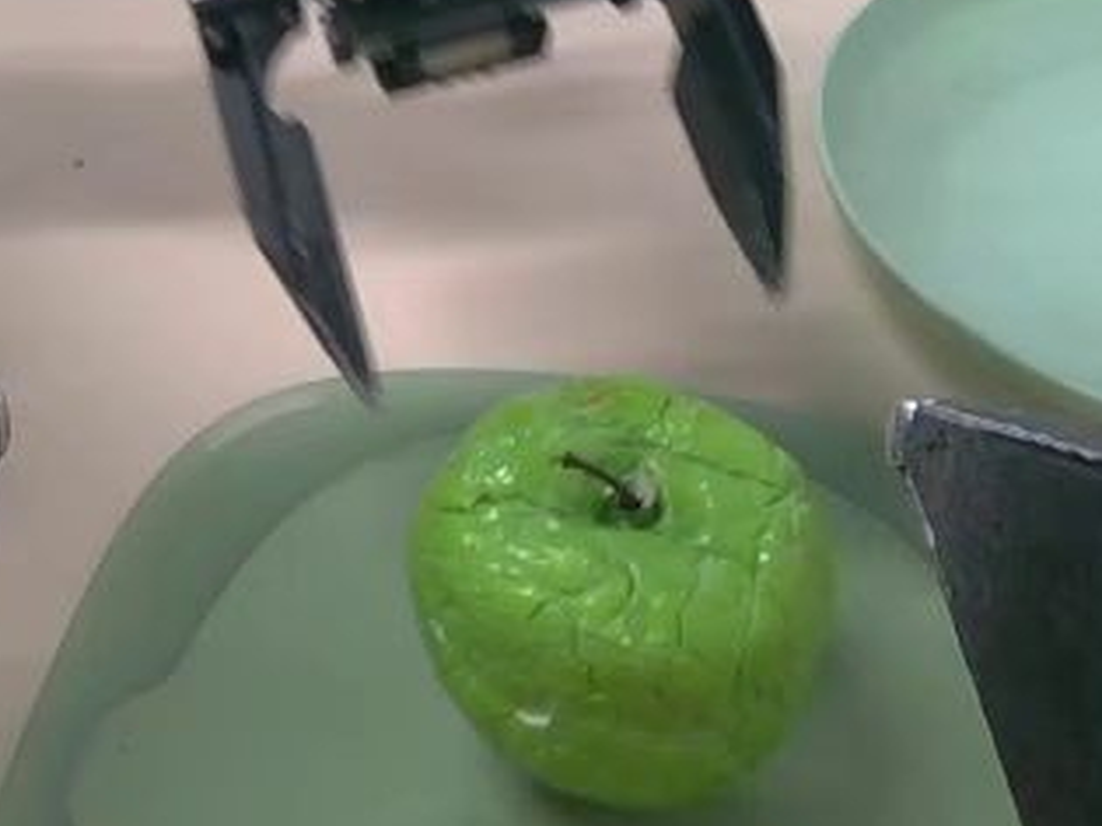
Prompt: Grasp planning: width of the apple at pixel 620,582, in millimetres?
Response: 69 mm

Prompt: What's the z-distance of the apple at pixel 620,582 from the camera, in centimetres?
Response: 22.2 cm

